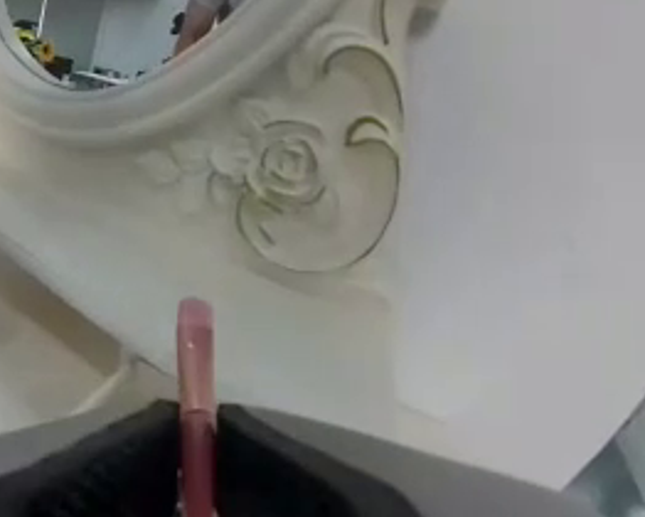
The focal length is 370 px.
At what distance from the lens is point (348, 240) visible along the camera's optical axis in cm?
28.4

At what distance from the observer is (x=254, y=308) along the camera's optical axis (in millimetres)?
270

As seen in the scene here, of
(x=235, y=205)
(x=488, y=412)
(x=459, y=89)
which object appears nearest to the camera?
(x=459, y=89)

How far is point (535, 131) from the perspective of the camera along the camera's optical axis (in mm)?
262

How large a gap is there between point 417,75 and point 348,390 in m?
0.211

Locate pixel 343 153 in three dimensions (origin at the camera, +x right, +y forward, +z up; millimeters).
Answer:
(17, 268, 74)

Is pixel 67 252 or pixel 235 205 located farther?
pixel 235 205

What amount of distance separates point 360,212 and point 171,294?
0.146m

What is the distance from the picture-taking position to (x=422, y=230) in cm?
28.7

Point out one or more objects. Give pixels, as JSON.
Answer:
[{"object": "thin pink stick", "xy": [195, 377]}]

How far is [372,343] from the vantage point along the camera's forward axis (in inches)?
11.78

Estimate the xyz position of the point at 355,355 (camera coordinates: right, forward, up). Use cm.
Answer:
(2.5, 27.2, -6.9)

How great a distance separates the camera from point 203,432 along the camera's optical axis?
10.1 cm

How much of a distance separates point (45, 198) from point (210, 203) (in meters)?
0.161

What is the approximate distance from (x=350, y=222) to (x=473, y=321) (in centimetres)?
13.4

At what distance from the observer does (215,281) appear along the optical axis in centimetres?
28.1

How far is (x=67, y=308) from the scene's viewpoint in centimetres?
28.6

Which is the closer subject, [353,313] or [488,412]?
[353,313]
